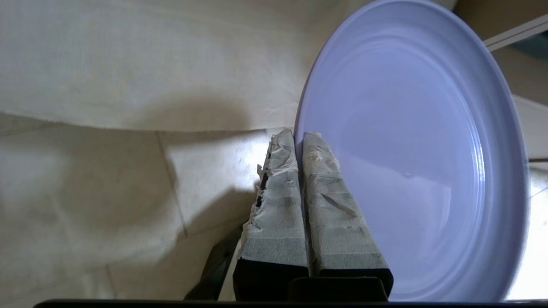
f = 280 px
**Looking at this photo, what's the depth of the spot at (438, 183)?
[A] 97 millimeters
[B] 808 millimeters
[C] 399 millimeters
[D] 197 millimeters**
D

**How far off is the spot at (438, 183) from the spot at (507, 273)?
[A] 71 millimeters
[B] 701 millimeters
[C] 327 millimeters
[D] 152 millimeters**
A

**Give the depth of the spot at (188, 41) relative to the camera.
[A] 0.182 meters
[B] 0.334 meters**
B

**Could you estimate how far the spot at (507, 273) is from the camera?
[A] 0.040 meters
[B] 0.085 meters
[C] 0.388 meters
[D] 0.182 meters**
D

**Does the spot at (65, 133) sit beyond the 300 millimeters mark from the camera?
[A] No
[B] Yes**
B

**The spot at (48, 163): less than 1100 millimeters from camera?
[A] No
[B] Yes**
B

